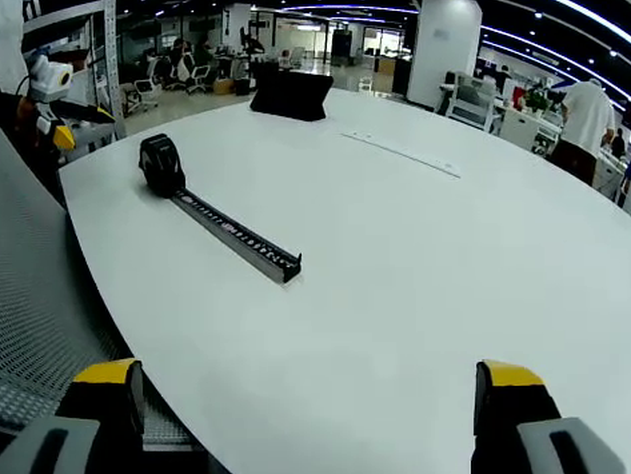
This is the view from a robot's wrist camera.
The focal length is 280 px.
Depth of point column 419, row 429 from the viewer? 16.8cm
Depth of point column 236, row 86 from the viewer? 397.4cm
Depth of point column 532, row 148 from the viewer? 251.8cm
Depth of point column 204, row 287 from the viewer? 26.0cm
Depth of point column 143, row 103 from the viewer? 330.3cm
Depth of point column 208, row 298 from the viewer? 25.1cm
